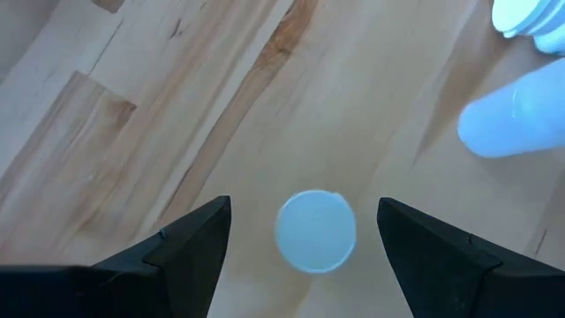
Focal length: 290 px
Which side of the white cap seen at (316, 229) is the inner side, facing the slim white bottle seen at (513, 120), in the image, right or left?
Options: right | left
right
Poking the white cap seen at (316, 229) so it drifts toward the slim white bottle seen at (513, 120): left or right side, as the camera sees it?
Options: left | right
left
